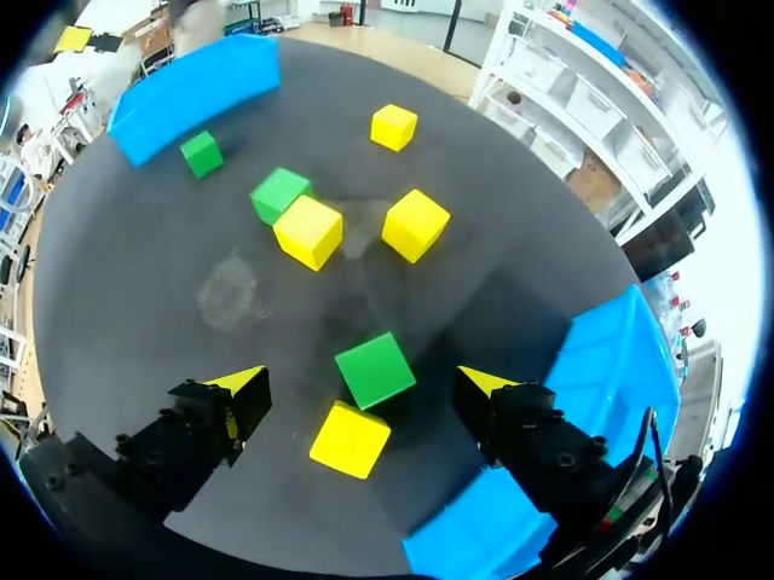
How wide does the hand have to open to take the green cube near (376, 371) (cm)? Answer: 2.9 cm
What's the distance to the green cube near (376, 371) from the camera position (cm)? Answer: 11.3 cm
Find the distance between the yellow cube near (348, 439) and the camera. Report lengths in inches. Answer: 3.9 in
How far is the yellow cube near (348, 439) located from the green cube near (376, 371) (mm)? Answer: 35 mm
